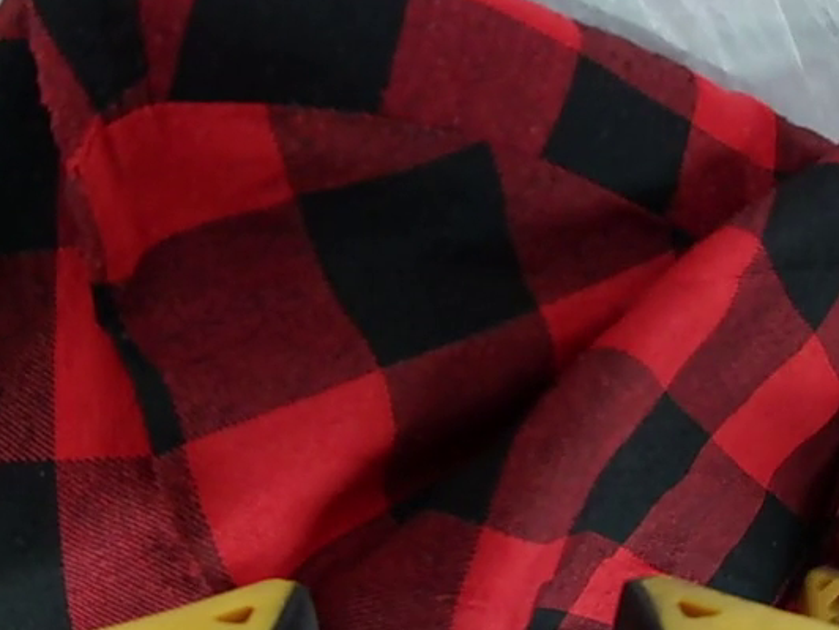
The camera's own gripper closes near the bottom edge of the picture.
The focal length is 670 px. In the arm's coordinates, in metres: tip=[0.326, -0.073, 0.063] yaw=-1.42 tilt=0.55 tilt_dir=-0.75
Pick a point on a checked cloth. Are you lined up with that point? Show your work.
Checked cloth: at (343, 272)
Spot straight below the gripper: (399, 511)
Offset right in the picture ≈ -0.007 m
Offset up in the picture ≈ 0.045 m
Picture right, in the arm's axes = (cos(yaw), sin(yaw)) = (cos(-1.42), sin(-1.42)) = (0.150, -0.989)
Picture up, in the arm's axes = (-sin(yaw), cos(yaw)) = (0.989, 0.150)
Move = offset right * picture right + offset up * picture up = -0.007 * (0.150, -0.989) + 0.045 * (0.989, 0.150) = (0.043, 0.014) m
Goal = tip + move = (0.326, -0.073) + (0.043, 0.014) = (0.369, -0.059) m
Length of the move = sqrt(0.043^2 + 0.014^2) = 0.045 m
Lined up (within 0.02 m)? 0.045 >= 0.02, so no
